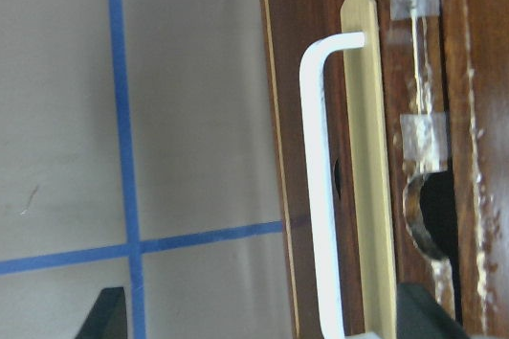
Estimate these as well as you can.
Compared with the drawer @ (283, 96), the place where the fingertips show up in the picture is lower.
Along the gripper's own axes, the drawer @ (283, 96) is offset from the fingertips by 0.034 m to the right, 0.067 m up and 0.202 m forward.
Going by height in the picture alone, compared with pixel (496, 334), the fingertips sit higher.
